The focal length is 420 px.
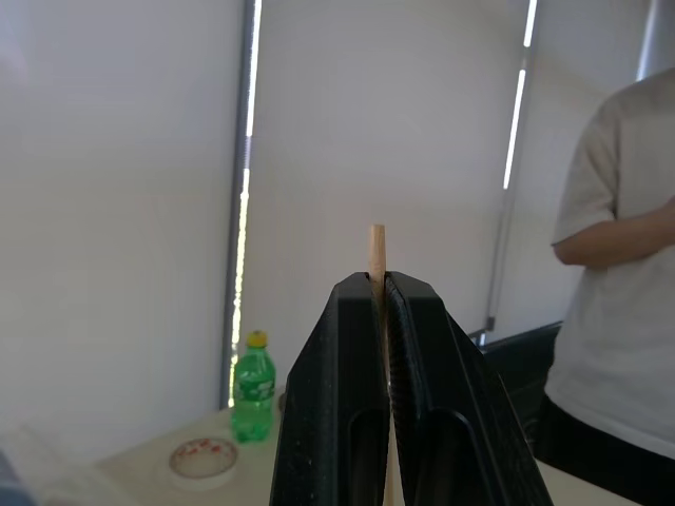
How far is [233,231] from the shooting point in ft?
2.825

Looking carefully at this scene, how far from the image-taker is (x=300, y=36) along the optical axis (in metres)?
0.866

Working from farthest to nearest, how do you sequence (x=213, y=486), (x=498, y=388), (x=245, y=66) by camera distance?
(x=245, y=66) → (x=213, y=486) → (x=498, y=388)

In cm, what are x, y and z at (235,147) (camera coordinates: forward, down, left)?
(82.7, -21.1, 20.4)

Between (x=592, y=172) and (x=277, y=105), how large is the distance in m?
0.667

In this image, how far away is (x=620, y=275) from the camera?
832 mm

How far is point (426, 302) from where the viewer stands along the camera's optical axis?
77mm

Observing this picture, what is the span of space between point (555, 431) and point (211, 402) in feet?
2.502

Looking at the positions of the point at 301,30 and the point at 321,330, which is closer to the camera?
the point at 321,330

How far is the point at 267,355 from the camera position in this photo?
2.208 feet

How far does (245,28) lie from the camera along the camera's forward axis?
0.792m

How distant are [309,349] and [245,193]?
2.741ft

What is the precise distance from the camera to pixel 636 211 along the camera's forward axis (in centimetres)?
81.4

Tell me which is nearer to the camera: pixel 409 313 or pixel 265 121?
pixel 409 313

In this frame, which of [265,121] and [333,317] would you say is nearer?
[333,317]

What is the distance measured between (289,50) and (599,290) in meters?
0.813

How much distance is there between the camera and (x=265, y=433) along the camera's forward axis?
2.161 ft

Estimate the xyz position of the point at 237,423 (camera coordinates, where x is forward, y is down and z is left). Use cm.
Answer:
(64.6, 26.5, 15.7)

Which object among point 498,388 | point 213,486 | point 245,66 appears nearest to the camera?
point 498,388

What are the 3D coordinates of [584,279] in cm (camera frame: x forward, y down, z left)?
(89.8, 5.7, -53.2)

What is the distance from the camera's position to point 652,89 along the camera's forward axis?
826 mm

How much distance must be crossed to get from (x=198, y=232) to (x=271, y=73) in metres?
0.356

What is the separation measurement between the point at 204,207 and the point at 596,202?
2.594 ft
